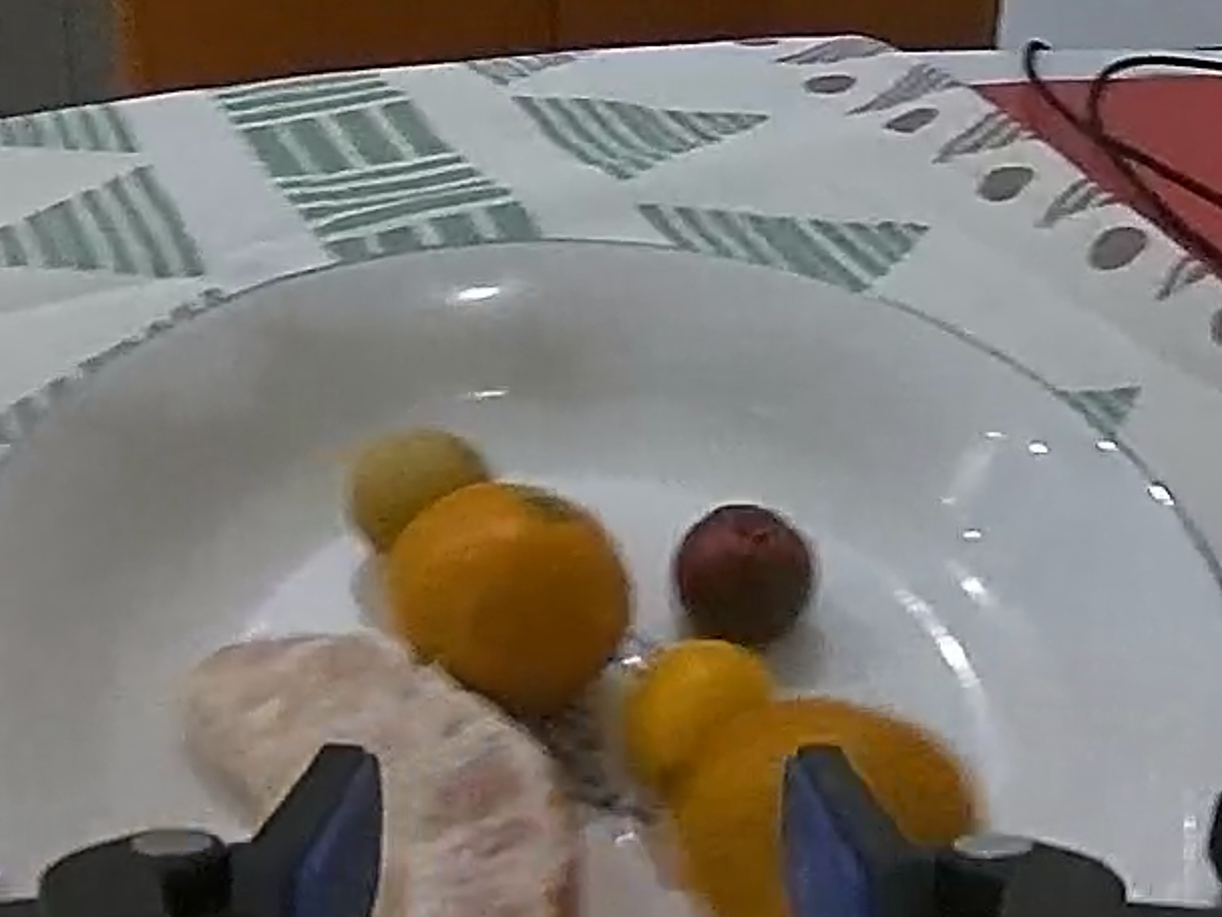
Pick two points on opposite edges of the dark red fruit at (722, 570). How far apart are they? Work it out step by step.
True size ≈ 2.5 cm
Edges: (673, 558), (812, 593)
Size in the image = √((812 − 673)² + (593 − 558)²) = 143 px
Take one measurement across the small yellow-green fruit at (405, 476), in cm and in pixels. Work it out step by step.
True size ≈ 2.5 cm
Edges: (348, 520), (459, 437)
Size in the image = √((459 − 348)² + (520 − 437)²) = 139 px
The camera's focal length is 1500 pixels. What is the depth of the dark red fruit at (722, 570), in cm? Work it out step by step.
Depth = focal length × true size / size in the image = 1500 × 2.5 / 143 = 26.2 cm
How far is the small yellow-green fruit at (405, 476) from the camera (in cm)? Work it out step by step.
Depth = focal length × true size / size in the image = 1500 × 2.5 / 139 = 27.0 cm
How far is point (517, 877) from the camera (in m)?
0.195
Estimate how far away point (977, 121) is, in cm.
44.8
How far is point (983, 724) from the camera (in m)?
0.247
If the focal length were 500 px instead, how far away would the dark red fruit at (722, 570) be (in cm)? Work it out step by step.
Depth = focal length × true size / size in the image = 500 × 2.5 / 143 = 8.7 cm
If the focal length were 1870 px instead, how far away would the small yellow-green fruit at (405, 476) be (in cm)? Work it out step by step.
Depth = focal length × true size / size in the image = 1870 × 2.5 / 139 = 33.6 cm
